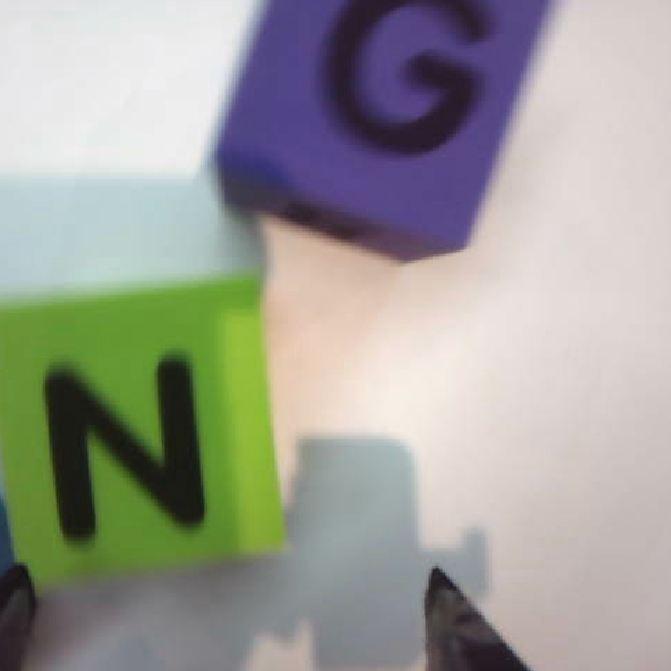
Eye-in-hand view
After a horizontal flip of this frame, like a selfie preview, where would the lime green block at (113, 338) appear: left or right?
Right.
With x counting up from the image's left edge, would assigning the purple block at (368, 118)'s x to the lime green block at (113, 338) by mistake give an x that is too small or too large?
Too large.
